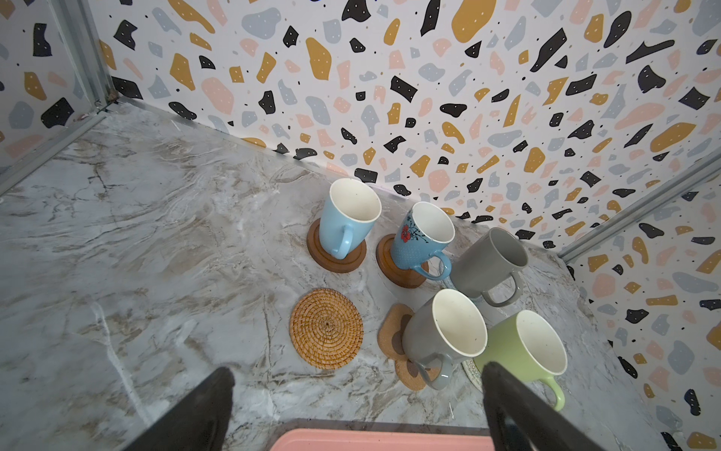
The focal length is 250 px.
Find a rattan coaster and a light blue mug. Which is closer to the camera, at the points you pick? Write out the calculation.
Rattan coaster: pixel (326, 323), depth ≈ 35.9 cm
Light blue mug: pixel (351, 202), depth ≈ 40.5 cm
Compare the depths: 35.9 < 40.5
Closer to the camera: rattan coaster
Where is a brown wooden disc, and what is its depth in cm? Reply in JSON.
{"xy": [336, 265], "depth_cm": 41.6}
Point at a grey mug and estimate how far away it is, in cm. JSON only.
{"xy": [494, 260], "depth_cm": 42.4}
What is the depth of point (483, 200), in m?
0.656
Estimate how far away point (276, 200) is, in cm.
46.1
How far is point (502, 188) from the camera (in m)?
0.629
